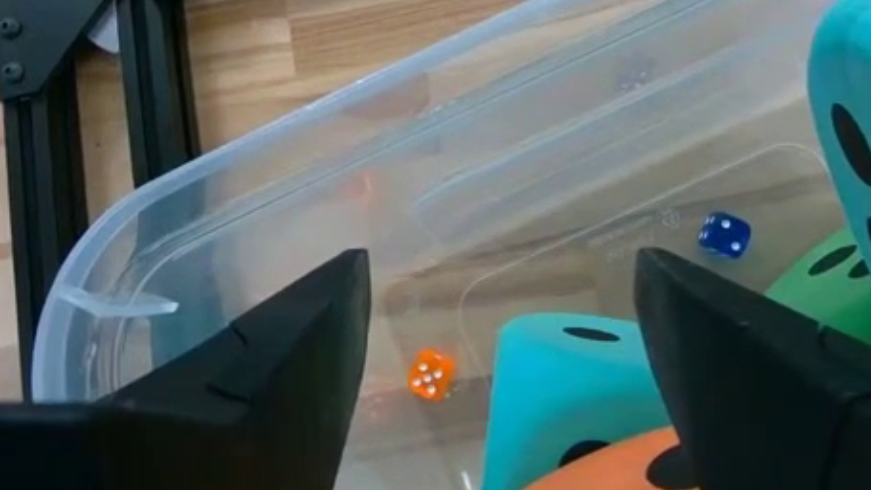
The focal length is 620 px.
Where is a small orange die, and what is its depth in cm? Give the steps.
Position in the image: (429, 379)
Opposite edges: (420, 397), (443, 353)
Size in the image = √((443 - 420)² + (397 - 353)²) = 50 px
Actual size ≈ 1.9 cm
Depth = focal length · actual size / size in the image = 620 · 1.9 / 50 = 23.6 cm
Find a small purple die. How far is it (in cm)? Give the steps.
Position in the image: (726, 230)
Opposite edges: (701, 227), (746, 242)
Size in the image = √((746 - 701)² + (242 - 227)²) = 47 px
Actual size ≈ 1.7 cm
Depth = focal length · actual size / size in the image = 620 · 1.7 / 47 = 22.4 cm
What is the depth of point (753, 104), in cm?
24.2
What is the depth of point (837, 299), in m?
0.17
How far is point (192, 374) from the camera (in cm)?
6.3
